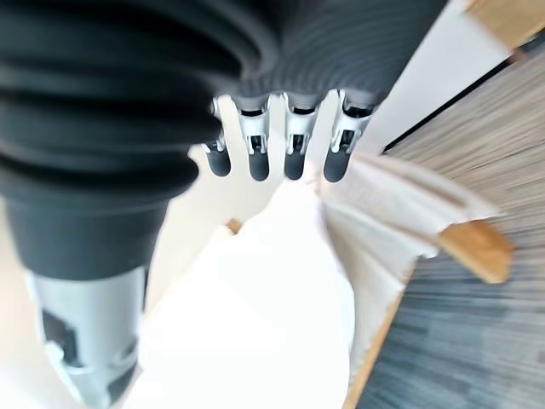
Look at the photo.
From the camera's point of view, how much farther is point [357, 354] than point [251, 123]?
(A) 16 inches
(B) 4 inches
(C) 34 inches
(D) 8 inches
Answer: A
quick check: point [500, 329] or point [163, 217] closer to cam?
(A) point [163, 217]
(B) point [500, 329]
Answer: A
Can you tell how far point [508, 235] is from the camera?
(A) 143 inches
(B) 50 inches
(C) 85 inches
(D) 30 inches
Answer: D
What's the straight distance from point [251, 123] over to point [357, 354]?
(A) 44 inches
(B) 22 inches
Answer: B
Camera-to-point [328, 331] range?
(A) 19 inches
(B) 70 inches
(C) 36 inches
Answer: A
